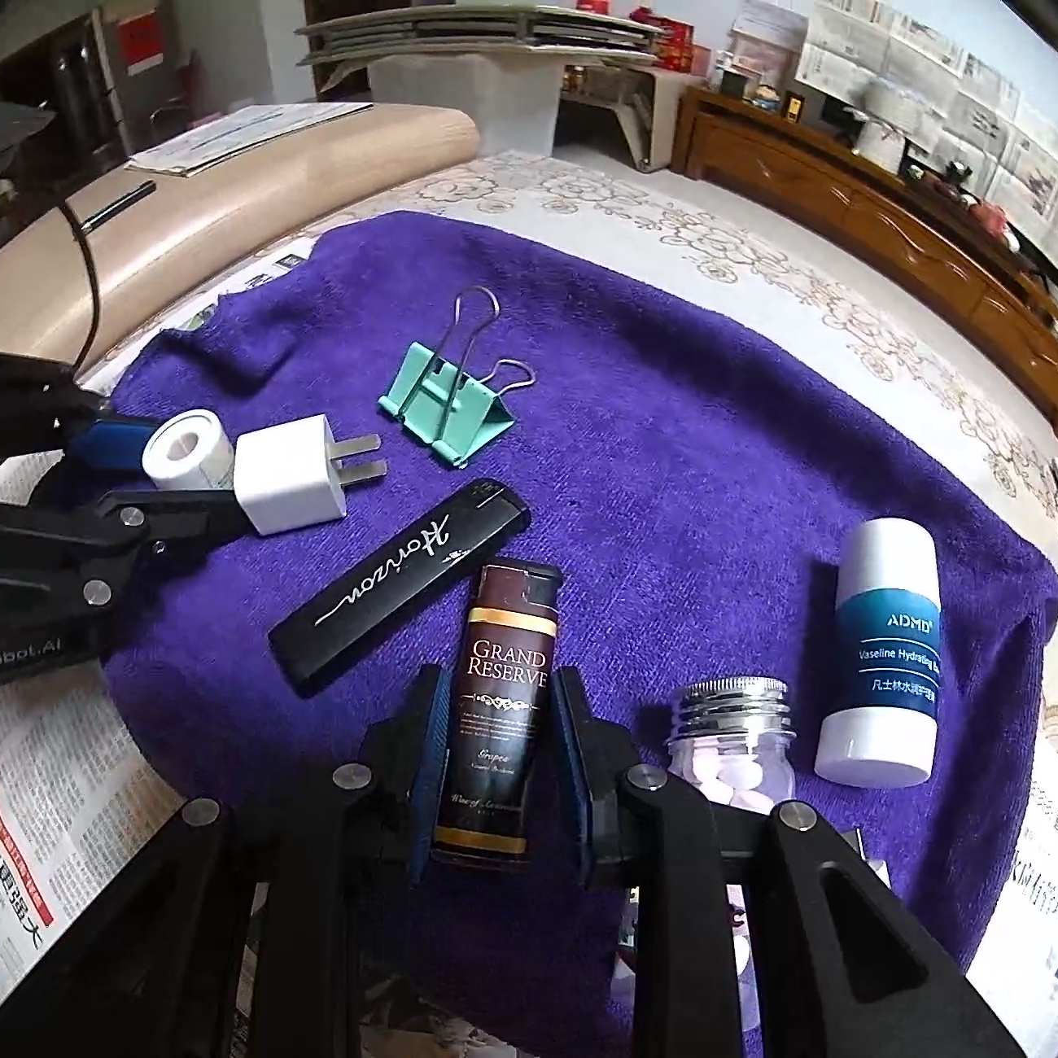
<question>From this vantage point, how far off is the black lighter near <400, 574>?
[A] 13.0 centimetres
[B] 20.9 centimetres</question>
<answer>A</answer>
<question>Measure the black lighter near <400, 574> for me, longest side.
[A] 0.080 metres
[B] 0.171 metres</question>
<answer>A</answer>
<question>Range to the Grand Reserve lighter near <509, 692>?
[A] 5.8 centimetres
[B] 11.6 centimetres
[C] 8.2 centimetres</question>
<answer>B</answer>
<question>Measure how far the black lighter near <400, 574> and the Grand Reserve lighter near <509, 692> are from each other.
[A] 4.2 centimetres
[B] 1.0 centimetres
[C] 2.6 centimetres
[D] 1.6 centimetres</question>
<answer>A</answer>
